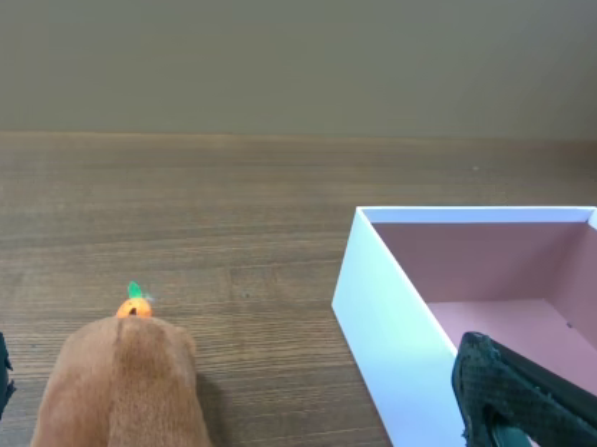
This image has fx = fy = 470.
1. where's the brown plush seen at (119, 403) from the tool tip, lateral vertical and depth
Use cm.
4.4 centimetres to the left / 8.2 centimetres down / 5.5 centimetres forward
